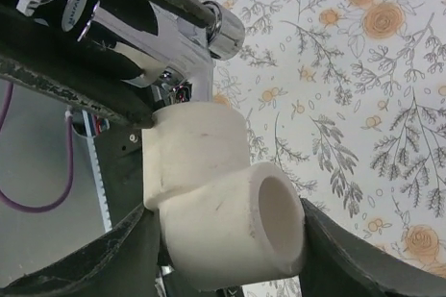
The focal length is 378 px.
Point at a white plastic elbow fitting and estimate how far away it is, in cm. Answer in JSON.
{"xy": [221, 202], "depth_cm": 10.6}
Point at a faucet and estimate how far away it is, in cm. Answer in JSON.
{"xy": [143, 28], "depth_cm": 11.2}
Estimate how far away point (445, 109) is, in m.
0.342
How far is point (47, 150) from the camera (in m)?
0.552
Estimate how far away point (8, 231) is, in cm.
55.3
